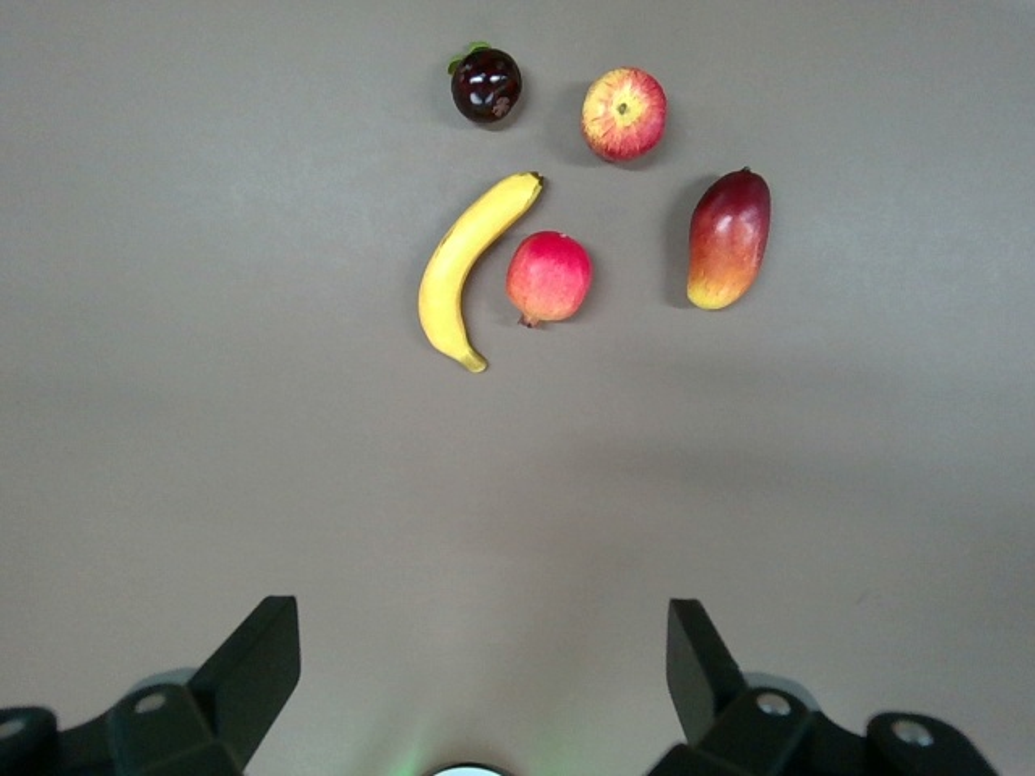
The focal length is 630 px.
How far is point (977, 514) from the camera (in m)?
0.631
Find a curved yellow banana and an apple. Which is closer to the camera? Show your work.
Curved yellow banana: pixel (445, 278), depth ≈ 56.6 cm
Apple: pixel (626, 113), depth ≈ 51.1 cm
Compare the depths: 51.1 < 56.6
Answer: apple
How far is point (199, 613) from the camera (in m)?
0.689
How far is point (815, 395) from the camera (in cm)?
61.3
